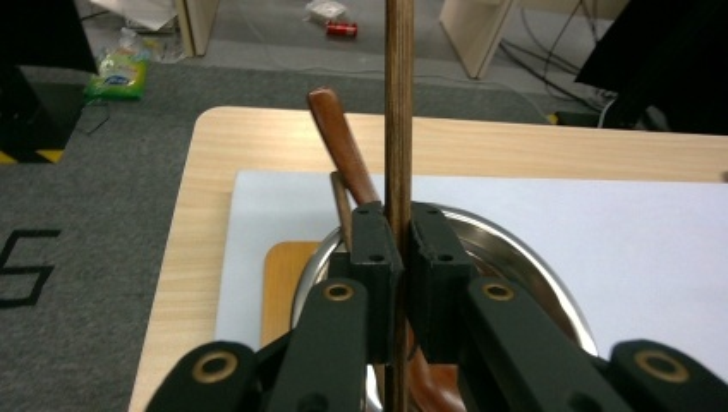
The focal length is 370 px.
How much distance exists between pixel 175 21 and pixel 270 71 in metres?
0.426

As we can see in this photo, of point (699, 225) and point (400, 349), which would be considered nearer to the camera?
point (400, 349)

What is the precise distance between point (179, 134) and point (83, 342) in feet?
2.146

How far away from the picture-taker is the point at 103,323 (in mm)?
790

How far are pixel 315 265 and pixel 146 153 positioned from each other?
1135 mm

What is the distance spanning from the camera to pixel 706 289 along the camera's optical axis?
0.869ft

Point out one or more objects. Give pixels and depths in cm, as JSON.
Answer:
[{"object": "reddish-brown wooden spoon", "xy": [342, 146], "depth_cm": 18.6}]

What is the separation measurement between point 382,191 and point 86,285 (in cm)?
87.1

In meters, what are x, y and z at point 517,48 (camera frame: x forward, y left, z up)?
(1.966, -0.823, 0.839)

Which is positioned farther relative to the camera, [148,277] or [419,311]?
[148,277]

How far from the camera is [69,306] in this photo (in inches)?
31.44

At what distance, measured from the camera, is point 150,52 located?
4.552 ft

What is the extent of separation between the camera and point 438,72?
1686 mm

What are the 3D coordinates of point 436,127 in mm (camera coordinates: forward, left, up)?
(364, -72, 77)

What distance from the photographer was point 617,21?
1.294m

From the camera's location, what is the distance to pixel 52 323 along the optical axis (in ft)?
2.535

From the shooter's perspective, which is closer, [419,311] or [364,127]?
[419,311]

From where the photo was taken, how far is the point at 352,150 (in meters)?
0.189
